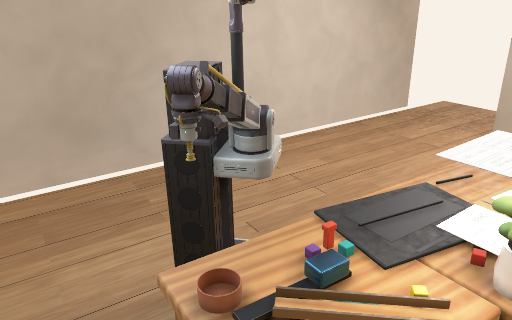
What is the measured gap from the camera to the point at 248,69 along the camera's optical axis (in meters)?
4.13

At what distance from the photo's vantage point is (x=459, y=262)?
3.719 ft

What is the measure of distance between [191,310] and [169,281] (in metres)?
0.13

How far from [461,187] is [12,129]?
10.207 feet

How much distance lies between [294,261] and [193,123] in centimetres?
49.6

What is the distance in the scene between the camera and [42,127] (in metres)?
3.25

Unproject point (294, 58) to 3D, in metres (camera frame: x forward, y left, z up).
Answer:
(4.408, -0.416, 1.097)

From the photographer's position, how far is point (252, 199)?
3.14 m

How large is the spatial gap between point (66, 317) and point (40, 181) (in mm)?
1716

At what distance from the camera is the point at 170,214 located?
68.66 inches

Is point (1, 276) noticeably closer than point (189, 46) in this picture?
Yes

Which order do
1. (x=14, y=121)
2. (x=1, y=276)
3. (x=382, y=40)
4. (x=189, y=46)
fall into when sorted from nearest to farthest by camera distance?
1. (x=1, y=276)
2. (x=14, y=121)
3. (x=189, y=46)
4. (x=382, y=40)

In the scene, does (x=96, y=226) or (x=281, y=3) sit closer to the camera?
(x=96, y=226)

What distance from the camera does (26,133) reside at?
320.1 centimetres

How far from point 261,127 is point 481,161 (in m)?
1.01

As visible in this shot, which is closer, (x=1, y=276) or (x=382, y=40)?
(x=1, y=276)

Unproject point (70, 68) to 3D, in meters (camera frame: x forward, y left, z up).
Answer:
(3.235, 1.471, 0.725)

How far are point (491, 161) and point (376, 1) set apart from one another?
356.5 cm

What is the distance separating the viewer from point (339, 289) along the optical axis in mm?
1038

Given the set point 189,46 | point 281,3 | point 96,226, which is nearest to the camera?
point 96,226

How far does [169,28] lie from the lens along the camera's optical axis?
11.714 feet

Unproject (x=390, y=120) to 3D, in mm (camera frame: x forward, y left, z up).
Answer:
(5086, -1677, 492)

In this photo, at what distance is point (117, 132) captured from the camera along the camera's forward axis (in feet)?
11.79
